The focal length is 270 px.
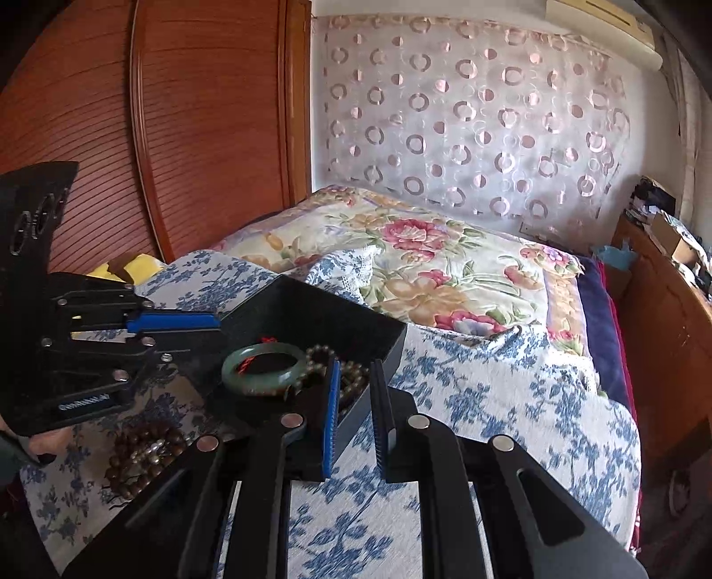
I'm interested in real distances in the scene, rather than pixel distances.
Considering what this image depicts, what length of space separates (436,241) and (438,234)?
0.070 m

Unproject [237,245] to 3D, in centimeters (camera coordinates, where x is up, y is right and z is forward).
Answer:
(18.5, -39.3, 85.2)

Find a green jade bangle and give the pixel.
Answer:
(263, 368)

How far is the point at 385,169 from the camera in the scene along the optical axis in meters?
1.939

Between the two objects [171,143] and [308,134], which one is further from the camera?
[308,134]

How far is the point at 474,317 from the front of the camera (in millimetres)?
695

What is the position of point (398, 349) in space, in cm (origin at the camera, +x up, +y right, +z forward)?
(-3.7, 3.3, 20.4)

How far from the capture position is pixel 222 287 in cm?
33.6

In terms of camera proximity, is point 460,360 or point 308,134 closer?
point 460,360

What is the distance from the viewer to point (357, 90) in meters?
1.632

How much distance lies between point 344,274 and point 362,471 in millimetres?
658

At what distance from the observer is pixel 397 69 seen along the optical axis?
1.410 metres

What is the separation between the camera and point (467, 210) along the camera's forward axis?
1825 mm

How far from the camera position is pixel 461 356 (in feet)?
0.811

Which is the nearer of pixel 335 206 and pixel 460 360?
pixel 460 360

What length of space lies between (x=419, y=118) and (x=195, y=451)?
6.822 feet

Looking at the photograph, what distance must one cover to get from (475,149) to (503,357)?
1647 millimetres

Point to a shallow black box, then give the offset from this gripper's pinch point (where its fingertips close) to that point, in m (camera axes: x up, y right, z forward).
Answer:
(312, 321), offset (0.017, -0.040, 0.120)

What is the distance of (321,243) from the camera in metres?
1.000

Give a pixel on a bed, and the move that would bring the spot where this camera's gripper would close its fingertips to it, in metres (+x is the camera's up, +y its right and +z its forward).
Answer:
[512,401], offset (-0.054, 0.140, 0.075)
